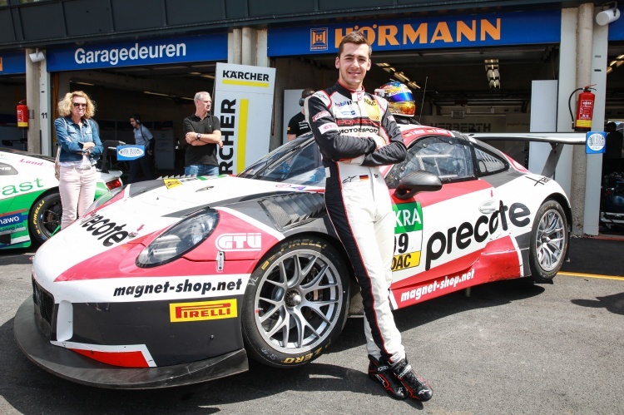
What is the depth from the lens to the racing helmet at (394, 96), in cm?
438.3
